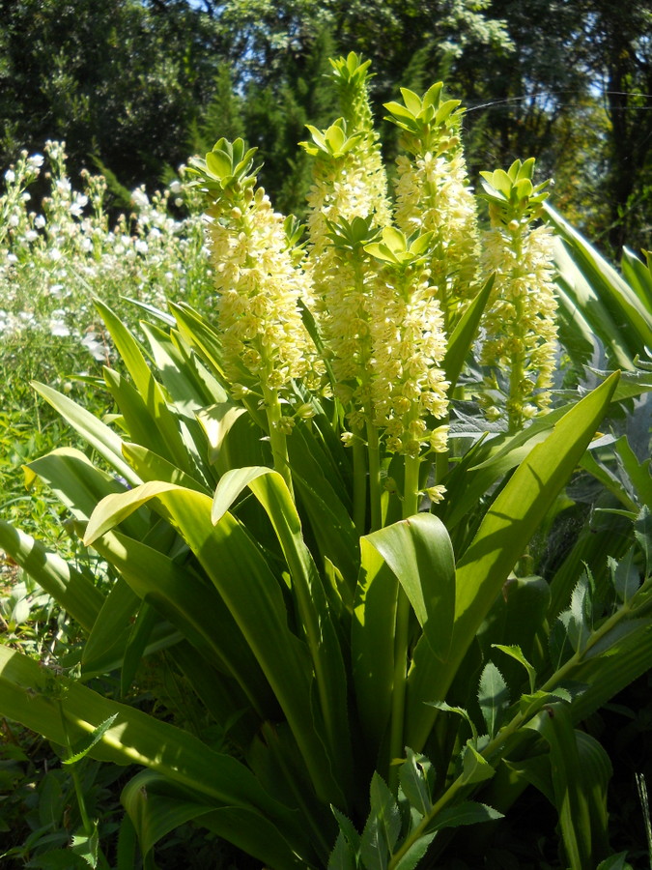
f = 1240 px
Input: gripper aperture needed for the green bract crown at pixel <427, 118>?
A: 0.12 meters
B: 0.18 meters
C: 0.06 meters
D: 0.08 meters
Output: D: 0.08 meters
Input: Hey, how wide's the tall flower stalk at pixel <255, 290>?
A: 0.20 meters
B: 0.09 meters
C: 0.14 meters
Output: B: 0.09 meters
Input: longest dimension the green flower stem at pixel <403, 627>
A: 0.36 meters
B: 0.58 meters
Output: A: 0.36 meters
